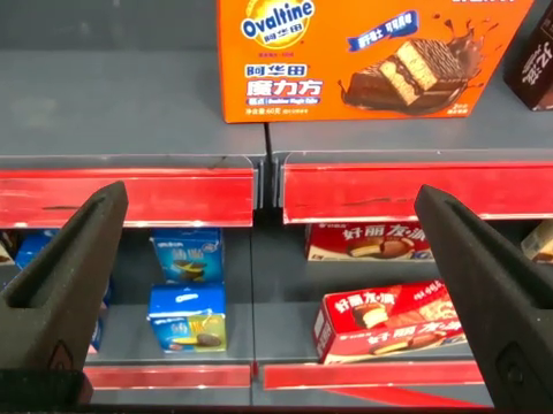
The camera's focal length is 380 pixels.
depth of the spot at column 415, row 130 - 27.2 cm
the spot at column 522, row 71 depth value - 29.9 cm
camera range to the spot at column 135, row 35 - 34.3 cm
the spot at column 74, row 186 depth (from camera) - 23.7 cm
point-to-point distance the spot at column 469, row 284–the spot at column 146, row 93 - 26.3 cm
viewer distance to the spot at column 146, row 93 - 28.6 cm
